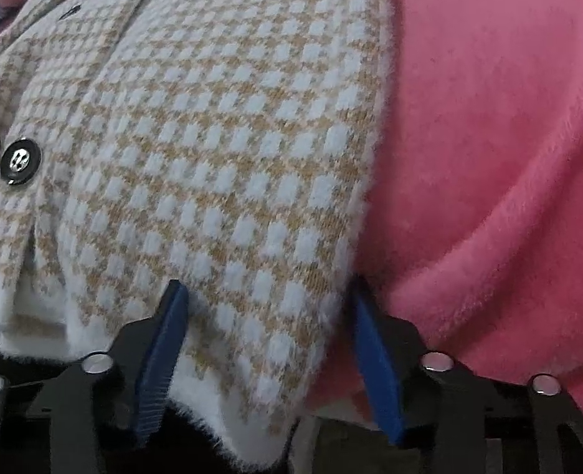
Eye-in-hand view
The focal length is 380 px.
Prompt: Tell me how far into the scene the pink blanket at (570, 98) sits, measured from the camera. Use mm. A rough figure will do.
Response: 101

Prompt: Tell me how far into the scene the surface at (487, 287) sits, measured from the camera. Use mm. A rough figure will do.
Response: 103

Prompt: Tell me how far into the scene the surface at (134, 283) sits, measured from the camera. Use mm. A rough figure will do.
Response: 137

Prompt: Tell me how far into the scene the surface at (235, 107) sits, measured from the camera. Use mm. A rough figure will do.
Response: 140

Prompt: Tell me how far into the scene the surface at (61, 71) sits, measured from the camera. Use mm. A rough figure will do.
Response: 201

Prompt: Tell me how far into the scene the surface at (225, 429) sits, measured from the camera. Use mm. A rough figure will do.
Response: 111

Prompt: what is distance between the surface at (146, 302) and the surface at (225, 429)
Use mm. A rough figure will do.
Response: 55

